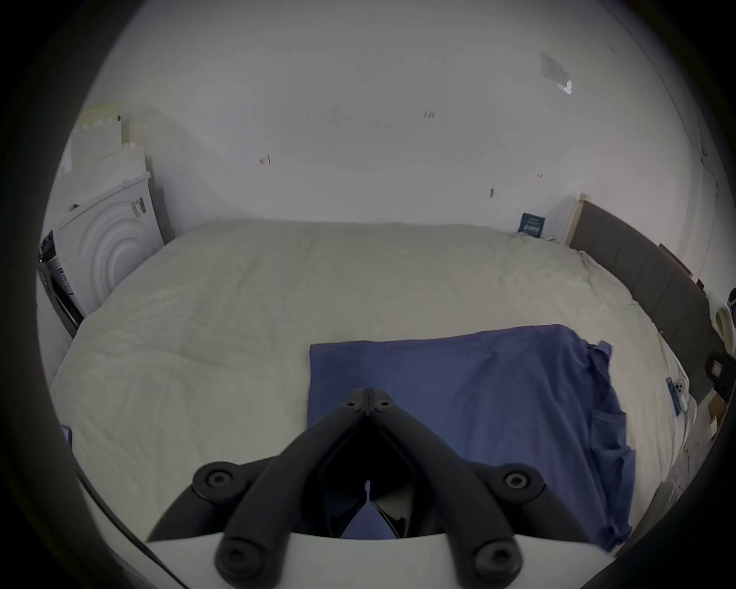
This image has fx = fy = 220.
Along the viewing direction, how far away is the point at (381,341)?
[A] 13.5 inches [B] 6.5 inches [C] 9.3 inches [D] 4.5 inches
A
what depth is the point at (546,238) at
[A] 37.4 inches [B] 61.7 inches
A
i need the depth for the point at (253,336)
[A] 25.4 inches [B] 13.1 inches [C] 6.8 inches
B
